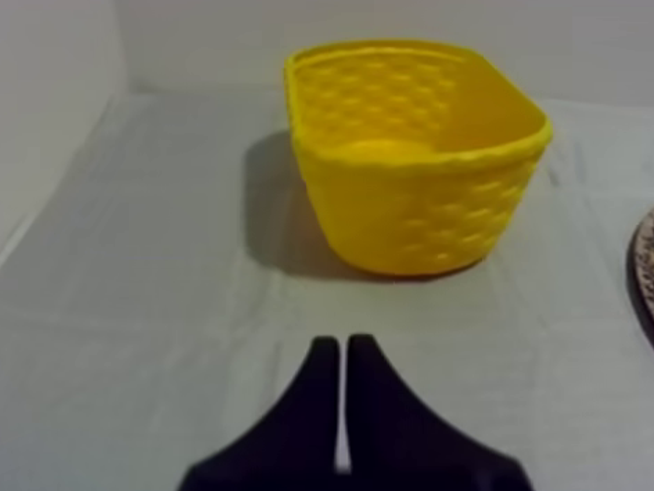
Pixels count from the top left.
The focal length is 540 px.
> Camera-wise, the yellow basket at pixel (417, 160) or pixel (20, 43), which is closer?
the yellow basket at pixel (417, 160)
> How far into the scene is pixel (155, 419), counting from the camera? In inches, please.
12.4 in
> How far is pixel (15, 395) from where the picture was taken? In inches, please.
12.8 in
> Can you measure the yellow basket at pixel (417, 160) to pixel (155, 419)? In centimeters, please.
23.1 cm
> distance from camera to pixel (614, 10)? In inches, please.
23.0 in
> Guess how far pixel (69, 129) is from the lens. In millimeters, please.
562 mm
